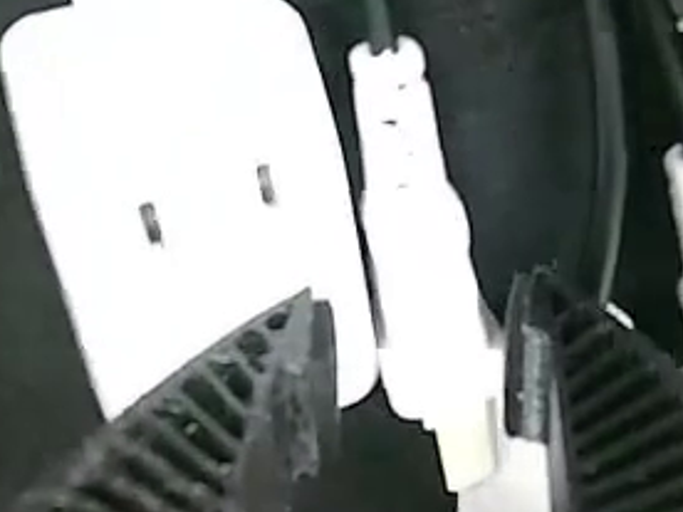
Query: Estimate the distance that separates the surface at (570, 251) and the plugs located at (416, 216).
Result: Around 2.2cm, point to point.
Query: So is the plugs located at (416, 216) further from the camera than 8cm, would you say? (yes/no)
Result: Yes.
Query: Please tell me the depth of the surface at (142, 142) as seen from the camera.
Result: Roughly 12.3cm.
Query: So how far away from us is the surface at (268, 293) in this picture?
Result: 13.2cm from the camera.
